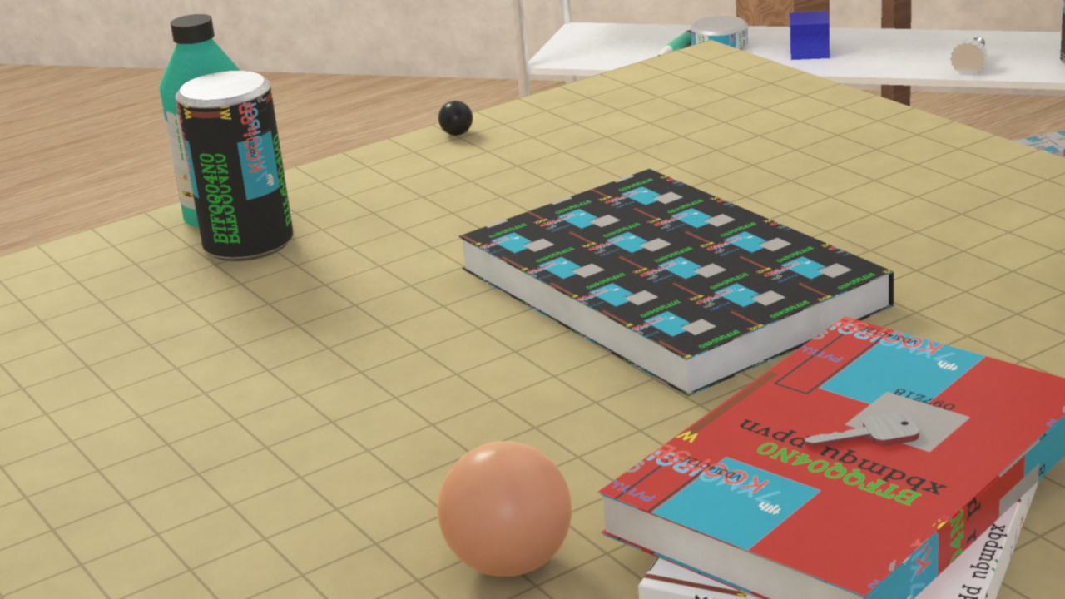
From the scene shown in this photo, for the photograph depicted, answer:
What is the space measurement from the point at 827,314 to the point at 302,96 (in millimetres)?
3517

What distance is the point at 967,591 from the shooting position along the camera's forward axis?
31.85 inches

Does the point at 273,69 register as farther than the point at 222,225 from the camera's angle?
Yes

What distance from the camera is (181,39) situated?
1272 mm

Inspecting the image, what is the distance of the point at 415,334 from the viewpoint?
1.14 m

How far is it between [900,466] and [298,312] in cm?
46.6

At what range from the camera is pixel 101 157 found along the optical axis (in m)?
4.20

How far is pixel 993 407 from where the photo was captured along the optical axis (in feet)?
2.97

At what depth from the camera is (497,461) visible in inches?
33.82

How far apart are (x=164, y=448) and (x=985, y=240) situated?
556mm

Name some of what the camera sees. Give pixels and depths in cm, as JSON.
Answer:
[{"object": "book", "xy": [676, 278], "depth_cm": 111.9}, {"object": "can", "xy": [235, 165], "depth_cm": 122.5}]

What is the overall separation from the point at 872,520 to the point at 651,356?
10.17 inches

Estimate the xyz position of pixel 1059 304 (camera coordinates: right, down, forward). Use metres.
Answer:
(0.327, 0.003, 1.099)

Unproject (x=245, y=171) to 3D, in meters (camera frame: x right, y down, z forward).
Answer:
(-0.199, -0.089, 1.229)

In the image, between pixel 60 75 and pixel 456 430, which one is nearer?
pixel 456 430

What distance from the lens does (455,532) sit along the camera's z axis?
2.815 ft

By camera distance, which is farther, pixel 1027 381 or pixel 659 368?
pixel 659 368

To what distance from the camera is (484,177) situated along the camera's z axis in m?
1.36
